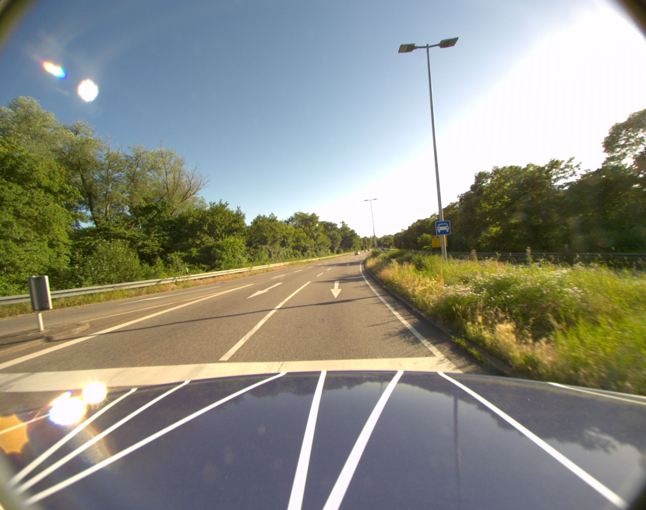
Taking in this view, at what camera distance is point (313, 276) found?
1784 centimetres

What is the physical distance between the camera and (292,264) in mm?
33898

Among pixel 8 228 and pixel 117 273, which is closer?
pixel 8 228

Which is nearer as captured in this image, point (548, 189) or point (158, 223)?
point (548, 189)

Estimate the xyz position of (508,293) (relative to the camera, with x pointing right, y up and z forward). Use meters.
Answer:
(3.91, -0.77, 4.82)

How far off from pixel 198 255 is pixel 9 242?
39.3ft

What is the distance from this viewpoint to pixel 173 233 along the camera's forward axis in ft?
102

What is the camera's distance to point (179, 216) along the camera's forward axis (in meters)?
33.9

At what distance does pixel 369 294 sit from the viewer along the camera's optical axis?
9082 mm

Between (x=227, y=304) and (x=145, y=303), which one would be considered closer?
(x=227, y=304)

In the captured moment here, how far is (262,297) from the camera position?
9242mm

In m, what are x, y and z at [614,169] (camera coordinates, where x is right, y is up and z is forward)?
(43.14, 13.03, 33.70)

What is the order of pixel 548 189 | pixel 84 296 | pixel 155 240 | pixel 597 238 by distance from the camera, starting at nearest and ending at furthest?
pixel 84 296 → pixel 597 238 → pixel 548 189 → pixel 155 240

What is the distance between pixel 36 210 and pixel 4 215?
1.66 metres

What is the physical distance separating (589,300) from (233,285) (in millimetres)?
15449

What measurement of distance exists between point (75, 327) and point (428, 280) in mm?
10745

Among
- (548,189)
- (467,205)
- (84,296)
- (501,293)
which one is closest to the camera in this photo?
(501,293)

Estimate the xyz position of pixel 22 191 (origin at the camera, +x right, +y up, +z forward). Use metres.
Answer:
(-16.38, 3.59, 12.29)

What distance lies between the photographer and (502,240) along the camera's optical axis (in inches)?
1022

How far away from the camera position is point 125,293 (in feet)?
37.5

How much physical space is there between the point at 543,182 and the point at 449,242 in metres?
24.1

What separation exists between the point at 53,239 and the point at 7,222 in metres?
9.94

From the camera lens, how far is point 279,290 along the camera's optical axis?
35.9 feet
